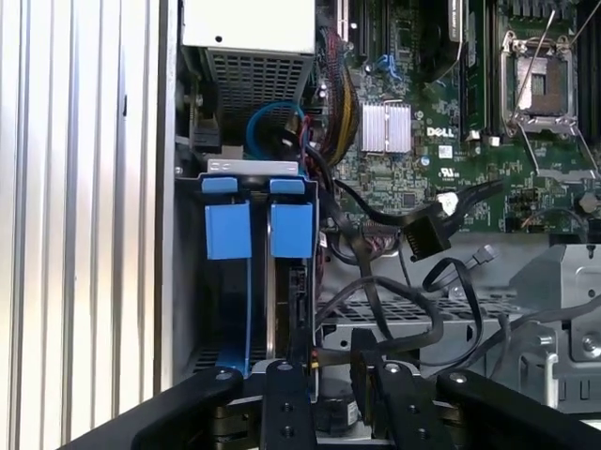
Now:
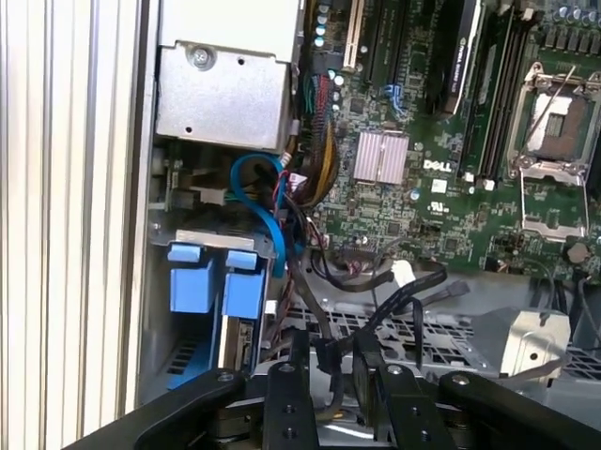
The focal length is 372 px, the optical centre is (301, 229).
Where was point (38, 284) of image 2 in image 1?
[11, 319]
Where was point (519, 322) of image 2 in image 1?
[568, 256]
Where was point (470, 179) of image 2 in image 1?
[477, 136]
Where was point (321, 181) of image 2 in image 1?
[343, 131]
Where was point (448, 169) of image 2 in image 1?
[450, 134]
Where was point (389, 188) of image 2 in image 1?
[398, 159]
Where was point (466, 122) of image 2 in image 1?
[458, 88]
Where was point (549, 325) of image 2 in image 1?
[597, 257]
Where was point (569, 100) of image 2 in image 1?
[545, 61]
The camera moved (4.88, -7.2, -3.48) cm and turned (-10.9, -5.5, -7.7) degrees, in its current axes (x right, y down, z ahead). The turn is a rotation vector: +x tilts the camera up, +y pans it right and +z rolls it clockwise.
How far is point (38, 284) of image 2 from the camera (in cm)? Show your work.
Same point in image 1: (11, 319)
Lens distortion: small
With the camera's turn undone = (11, 319) rotated by (10.9, 5.5, 7.7) degrees = (65, 209)
Disparity in y = 209 - 284 = -75 px
Pixels from centre = 209 - 229 = -20 px
Depth = (focal length · move down - pixels from centre · move ahead) / disparity = (372 · (-7.2) - (-20) · (-3.48)) / (-75) = (-2678.4 - 69.6) / (-75) = -2748 / (-75) = 36.6 cm
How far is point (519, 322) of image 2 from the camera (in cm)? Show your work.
Same point in image 1: (568, 256)
Lens distortion: small
With the camera's turn undone = (568, 256) rotated by (10.9, 5.5, 7.7) degrees = (623, 225)
Disparity in x = 623 - 519 = 104 px
Pixels from centre = 623 - 301 = 322 px
Depth = (focal length · move right - pixels from centre · move ahead) / disparity = (372 · 4.88 - 322 · (-3.48)) / 104 = (1815.36 - (-1120.56)) / 104 = 2935.92 / 104 = 28.2 cm
